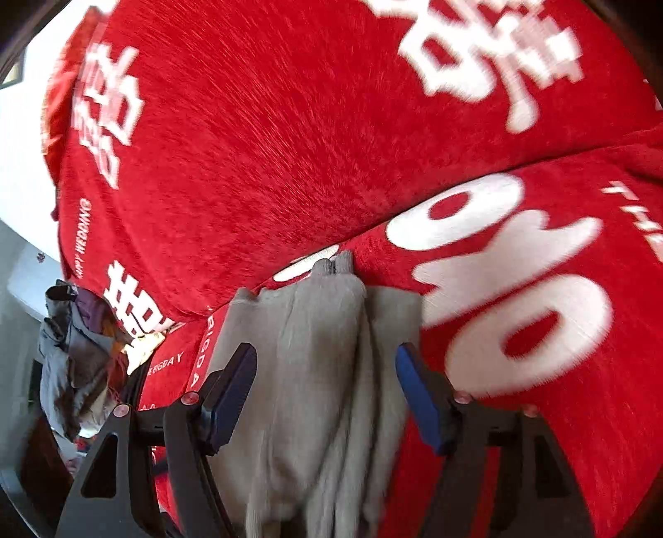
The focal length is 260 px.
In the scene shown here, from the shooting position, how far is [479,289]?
14.7cm

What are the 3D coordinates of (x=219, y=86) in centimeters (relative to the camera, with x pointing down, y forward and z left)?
(-15.7, 14.5, 8.4)

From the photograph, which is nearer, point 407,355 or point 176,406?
point 176,406

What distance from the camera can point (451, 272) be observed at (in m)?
0.169

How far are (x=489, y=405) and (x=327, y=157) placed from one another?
7.95 inches

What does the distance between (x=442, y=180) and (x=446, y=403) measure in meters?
0.182

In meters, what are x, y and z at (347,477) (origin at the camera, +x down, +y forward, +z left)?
(0.112, 0.116, -0.013)

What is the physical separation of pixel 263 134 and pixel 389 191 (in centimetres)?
11.5

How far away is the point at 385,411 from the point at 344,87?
0.212 meters

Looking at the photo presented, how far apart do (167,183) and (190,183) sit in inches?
1.44

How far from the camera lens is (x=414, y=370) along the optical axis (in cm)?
9.2

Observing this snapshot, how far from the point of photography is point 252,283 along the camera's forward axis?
0.345 m

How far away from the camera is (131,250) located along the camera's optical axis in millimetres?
373

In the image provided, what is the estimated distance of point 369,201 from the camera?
213 millimetres

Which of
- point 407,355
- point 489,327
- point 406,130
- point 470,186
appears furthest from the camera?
point 470,186

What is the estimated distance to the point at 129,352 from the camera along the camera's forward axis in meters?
0.649

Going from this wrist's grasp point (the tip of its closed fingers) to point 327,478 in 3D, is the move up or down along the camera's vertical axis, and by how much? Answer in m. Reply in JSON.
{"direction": "down", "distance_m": 0.080}

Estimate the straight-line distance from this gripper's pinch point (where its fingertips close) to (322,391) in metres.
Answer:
0.032

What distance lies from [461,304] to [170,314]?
571 millimetres

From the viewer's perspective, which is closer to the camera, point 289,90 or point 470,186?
point 289,90

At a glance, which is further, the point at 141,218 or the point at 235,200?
the point at 141,218

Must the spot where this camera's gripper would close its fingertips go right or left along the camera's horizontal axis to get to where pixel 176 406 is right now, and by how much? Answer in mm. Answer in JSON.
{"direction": "left", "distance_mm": 50}

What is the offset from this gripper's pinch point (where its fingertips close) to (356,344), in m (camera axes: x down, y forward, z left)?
(0.003, 0.031, -0.019)

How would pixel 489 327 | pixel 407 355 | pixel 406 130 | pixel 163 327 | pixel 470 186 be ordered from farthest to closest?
pixel 163 327 > pixel 470 186 > pixel 406 130 > pixel 489 327 > pixel 407 355

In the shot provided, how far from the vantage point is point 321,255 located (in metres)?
0.273

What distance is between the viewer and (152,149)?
0.647 ft

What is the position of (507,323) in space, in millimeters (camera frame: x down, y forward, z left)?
(24, 123, -110)
